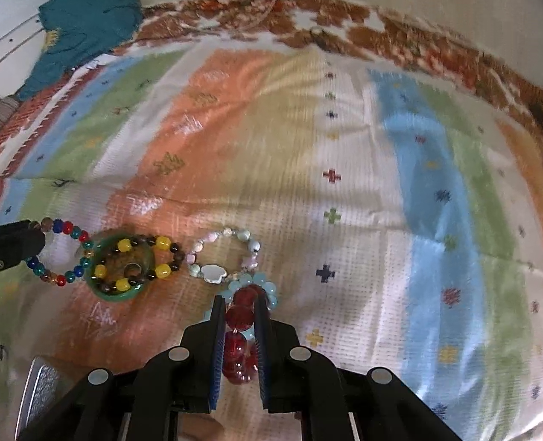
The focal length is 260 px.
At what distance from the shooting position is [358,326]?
0.656 ft

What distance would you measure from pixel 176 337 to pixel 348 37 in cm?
70.5

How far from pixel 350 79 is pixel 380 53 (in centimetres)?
22.9

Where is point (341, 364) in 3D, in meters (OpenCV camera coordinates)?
(0.059, 0.114, 0.184)

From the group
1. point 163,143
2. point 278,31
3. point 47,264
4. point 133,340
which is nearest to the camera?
point 133,340

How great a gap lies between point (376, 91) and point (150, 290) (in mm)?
448

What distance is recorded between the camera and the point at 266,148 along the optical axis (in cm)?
30.2

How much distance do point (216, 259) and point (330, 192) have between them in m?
0.134

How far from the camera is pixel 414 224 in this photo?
0.821ft

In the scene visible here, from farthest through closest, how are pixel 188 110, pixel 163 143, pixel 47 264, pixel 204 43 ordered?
pixel 204 43, pixel 188 110, pixel 163 143, pixel 47 264

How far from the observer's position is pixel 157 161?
29.7 centimetres

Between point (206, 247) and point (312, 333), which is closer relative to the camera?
point (312, 333)

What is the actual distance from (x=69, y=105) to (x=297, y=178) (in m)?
0.503

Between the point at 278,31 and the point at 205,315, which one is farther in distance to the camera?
the point at 278,31

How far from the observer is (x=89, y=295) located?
0.203 meters

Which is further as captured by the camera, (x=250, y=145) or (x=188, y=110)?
(x=188, y=110)

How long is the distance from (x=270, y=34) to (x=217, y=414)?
69.9 centimetres

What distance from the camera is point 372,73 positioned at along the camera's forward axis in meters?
0.434

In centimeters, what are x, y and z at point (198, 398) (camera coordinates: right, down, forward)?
(-1.9, 4.8, 5.7)

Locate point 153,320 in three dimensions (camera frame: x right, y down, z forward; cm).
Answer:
(-10.1, 8.6, 19.9)

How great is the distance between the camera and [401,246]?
0.772ft

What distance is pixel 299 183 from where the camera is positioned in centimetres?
27.4

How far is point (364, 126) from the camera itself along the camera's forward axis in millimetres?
333
